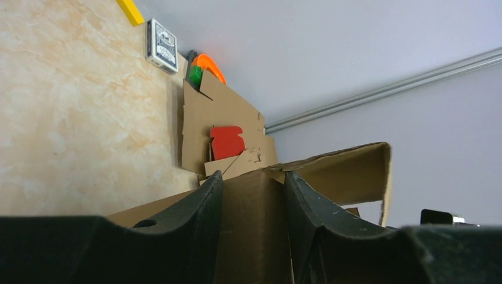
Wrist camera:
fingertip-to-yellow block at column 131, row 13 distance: 45 cm
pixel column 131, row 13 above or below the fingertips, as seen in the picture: above
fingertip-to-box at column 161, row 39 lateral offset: 18 cm to the left
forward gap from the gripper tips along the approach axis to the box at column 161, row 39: 39 cm
